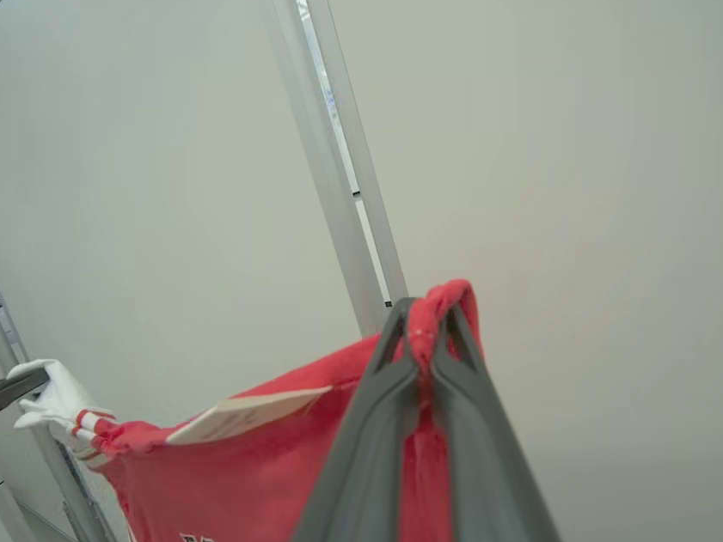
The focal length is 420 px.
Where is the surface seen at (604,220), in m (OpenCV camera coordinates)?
(0.224, -0.047, 0.369)

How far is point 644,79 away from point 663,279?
0.174m

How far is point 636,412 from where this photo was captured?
394 mm

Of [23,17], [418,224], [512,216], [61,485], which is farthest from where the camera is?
[61,485]

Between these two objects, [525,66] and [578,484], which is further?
[578,484]

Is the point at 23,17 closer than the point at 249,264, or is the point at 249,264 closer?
the point at 249,264

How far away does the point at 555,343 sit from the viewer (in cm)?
42.4

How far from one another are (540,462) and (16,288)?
1283mm

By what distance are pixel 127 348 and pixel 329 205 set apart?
61.7 centimetres

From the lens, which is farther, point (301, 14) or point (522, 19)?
point (301, 14)

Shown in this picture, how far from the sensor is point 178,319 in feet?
2.584

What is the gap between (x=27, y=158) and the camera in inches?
37.17

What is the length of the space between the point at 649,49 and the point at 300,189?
1.316 ft

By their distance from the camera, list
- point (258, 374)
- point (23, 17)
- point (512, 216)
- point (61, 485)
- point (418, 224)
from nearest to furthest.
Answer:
point (512, 216) < point (418, 224) < point (258, 374) < point (23, 17) < point (61, 485)

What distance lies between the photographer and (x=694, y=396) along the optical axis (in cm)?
36.0

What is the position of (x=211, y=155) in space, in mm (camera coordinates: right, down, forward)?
(-214, -166, 636)

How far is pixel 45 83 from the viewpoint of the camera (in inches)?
32.78

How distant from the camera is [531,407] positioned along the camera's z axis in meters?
0.458

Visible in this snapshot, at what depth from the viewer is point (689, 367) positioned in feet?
1.172

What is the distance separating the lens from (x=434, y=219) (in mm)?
467

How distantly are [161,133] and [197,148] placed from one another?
0.275 feet

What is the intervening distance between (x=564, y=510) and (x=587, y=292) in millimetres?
271

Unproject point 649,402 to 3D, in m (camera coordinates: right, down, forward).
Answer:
(0.281, 0.129, 0.384)
